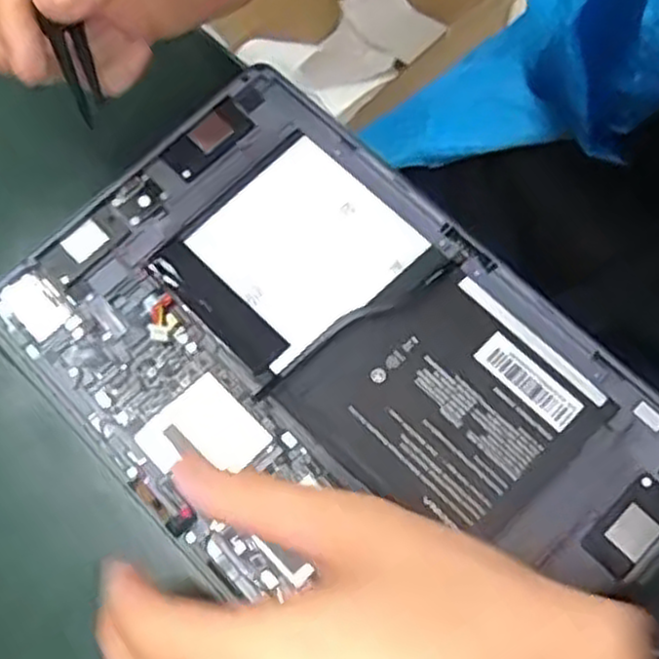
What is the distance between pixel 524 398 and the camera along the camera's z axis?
0.295 metres

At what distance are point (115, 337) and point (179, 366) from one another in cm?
3.0

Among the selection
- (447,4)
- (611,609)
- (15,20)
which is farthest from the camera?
(447,4)

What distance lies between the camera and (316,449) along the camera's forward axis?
11.40 inches

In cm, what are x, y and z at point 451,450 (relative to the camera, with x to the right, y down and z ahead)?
(4.6, 4.6, 28.7)

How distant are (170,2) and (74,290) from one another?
0.123 m

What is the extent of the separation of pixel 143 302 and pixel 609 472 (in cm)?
19.4

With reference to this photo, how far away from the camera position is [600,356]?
0.298 m

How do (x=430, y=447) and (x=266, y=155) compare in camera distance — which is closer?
(x=430, y=447)

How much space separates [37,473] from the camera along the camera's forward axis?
32.4cm

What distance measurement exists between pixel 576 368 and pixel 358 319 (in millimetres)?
87

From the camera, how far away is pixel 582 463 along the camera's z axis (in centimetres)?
28.8

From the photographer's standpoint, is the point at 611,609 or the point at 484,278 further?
the point at 484,278

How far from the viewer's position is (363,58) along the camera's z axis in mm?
1097

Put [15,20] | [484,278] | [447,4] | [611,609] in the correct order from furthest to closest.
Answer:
[447,4] → [484,278] → [15,20] → [611,609]

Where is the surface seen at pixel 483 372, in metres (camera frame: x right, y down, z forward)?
(0.060, 0.017, 0.298)

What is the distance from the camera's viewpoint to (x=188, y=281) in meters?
0.315

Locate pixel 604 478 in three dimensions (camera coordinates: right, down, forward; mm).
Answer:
(103, 56, 285)

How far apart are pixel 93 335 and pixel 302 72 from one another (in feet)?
2.713

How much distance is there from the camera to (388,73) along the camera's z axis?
1.096 metres

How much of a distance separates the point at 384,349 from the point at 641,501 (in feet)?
0.361

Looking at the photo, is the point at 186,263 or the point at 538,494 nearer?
the point at 538,494

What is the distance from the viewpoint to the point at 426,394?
295mm
